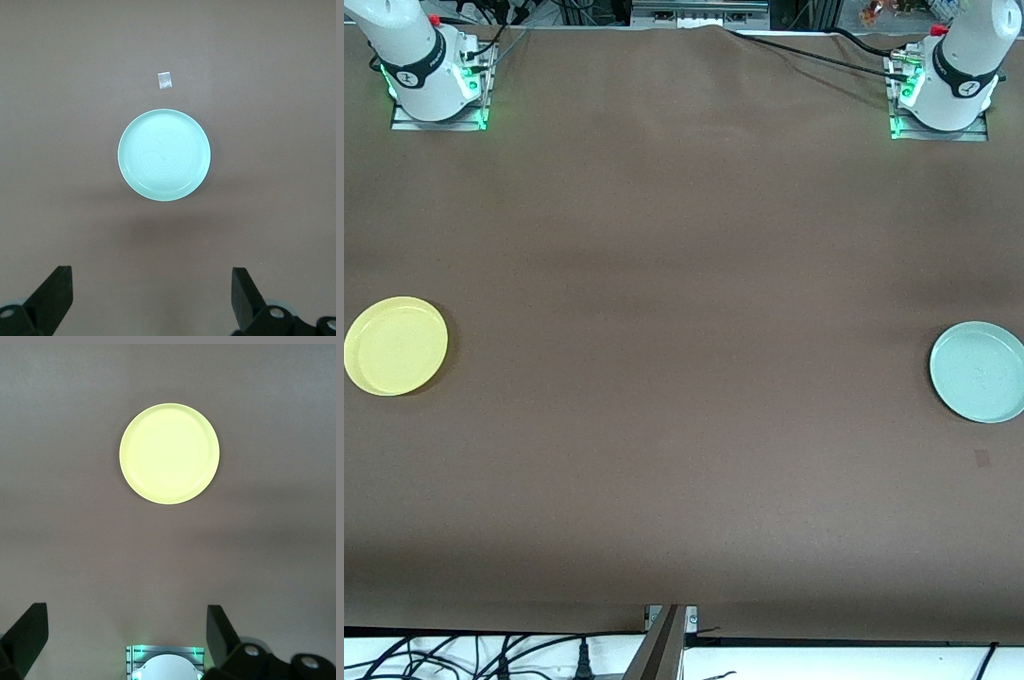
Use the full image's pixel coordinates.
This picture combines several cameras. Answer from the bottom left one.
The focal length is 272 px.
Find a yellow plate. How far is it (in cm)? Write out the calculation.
Location: (170, 453)
Opposite edges: (169, 403), (169, 504)
Span in pixels = 504 - 403 = 101 px
Actual span: about 18.7 cm
Depth = focal length * actual span / span in pixels = 272 * 18.7 / 101 = 50.4 cm
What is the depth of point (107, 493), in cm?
54.1
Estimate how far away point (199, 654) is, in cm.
64.8
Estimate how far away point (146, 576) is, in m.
0.590
